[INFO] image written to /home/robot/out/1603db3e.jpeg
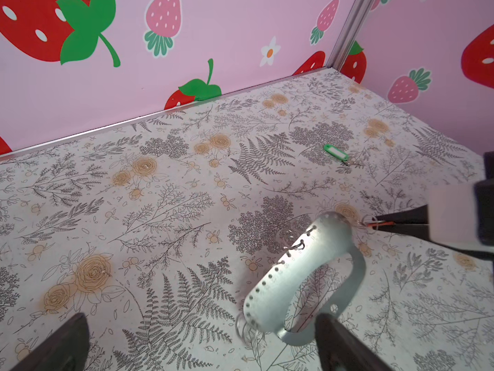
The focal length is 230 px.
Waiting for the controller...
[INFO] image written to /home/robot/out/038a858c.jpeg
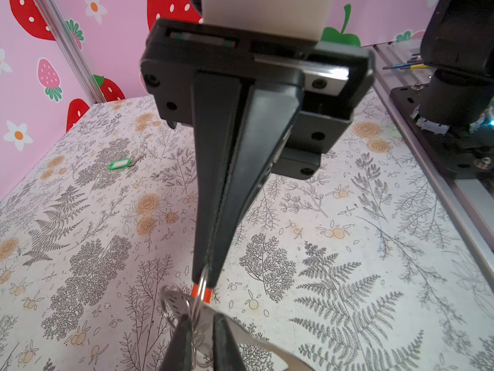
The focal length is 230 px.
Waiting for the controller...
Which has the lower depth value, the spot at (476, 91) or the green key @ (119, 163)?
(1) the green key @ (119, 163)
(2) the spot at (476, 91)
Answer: (2)
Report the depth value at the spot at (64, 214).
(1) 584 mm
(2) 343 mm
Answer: (2)
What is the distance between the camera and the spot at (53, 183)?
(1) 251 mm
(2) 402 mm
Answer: (2)
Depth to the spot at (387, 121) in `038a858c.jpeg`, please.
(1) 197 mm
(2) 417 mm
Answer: (2)
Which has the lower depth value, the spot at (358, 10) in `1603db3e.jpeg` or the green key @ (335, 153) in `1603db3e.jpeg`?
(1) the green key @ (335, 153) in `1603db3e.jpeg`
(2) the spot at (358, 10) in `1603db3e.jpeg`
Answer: (1)
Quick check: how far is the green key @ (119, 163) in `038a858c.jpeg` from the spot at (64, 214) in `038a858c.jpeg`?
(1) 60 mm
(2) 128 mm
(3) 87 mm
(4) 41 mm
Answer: (2)
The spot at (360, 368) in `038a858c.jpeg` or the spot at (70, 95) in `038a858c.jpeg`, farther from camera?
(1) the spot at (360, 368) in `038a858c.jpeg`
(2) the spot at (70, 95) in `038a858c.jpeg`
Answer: (2)
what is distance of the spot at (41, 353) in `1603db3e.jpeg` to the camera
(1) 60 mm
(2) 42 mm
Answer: (1)
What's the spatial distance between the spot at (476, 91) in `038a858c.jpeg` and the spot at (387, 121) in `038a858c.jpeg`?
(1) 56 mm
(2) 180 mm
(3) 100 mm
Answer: (3)
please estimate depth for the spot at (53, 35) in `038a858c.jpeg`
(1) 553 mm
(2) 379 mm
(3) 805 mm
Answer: (1)
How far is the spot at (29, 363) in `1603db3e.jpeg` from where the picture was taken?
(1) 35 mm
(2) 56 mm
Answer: (2)
